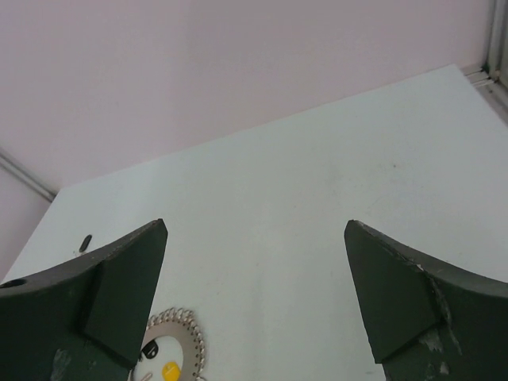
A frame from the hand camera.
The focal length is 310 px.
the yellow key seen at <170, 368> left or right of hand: left
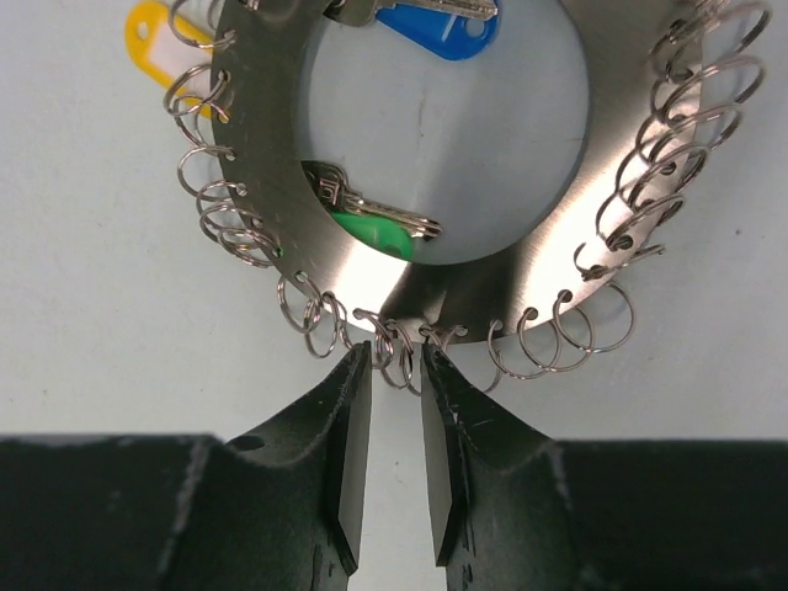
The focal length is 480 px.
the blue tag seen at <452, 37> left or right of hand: right
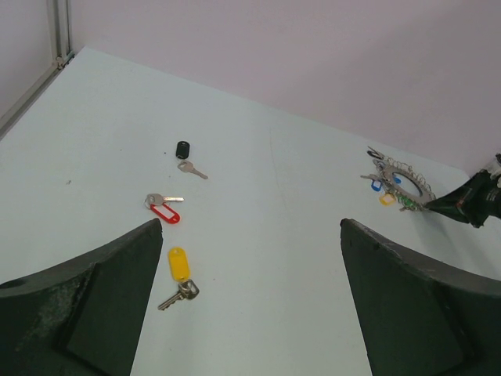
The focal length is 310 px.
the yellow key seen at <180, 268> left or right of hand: left
